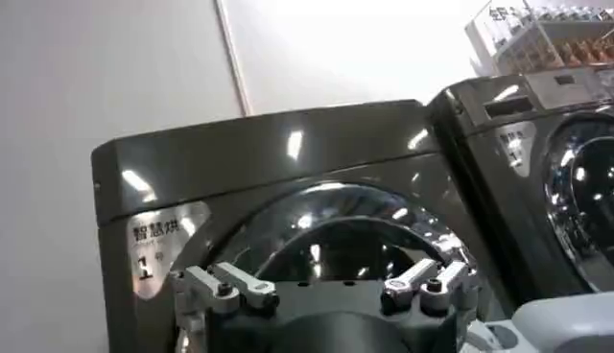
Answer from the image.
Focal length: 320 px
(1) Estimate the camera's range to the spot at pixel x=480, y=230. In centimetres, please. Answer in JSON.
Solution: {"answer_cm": 61.4}
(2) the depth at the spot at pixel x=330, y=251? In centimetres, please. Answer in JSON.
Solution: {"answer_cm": 51.5}
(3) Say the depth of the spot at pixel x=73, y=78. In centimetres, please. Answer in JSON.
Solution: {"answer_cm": 122.4}
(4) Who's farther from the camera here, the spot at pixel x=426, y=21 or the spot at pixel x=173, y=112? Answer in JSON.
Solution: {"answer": "spot at pixel x=426, y=21"}
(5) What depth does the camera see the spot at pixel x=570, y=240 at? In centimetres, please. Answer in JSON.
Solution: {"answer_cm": 63.1}
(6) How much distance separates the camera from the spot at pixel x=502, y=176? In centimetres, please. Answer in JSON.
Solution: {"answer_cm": 66.3}
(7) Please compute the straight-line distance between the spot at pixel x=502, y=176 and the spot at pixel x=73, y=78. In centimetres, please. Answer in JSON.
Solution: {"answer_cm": 148.9}
